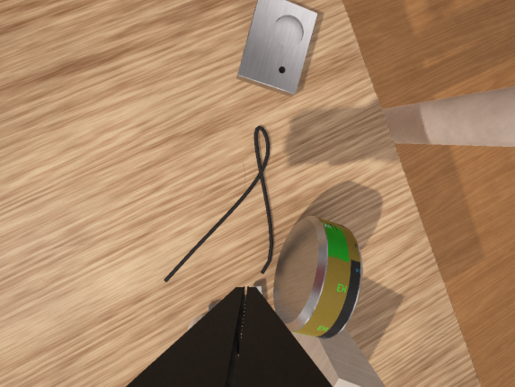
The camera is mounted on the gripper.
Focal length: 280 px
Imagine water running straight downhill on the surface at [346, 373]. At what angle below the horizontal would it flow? 90°
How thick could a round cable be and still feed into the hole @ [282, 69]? 0.6 cm
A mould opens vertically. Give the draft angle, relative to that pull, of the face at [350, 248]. 38°
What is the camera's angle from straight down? 14°
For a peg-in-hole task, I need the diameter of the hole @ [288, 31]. 2.5 cm
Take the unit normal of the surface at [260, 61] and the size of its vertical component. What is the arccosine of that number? 0°
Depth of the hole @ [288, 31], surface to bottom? 0.4 cm
